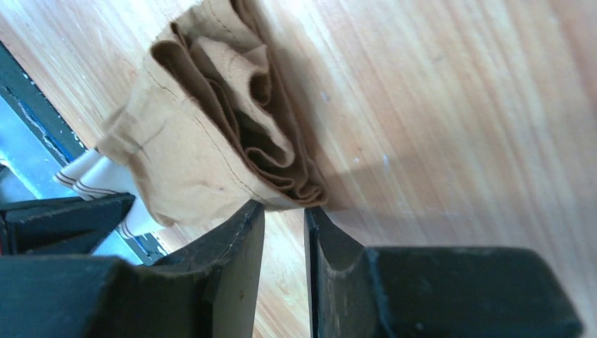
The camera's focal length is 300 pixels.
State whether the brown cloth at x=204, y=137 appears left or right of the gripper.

left

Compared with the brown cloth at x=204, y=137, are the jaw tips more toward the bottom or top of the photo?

bottom

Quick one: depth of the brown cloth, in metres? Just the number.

0.137

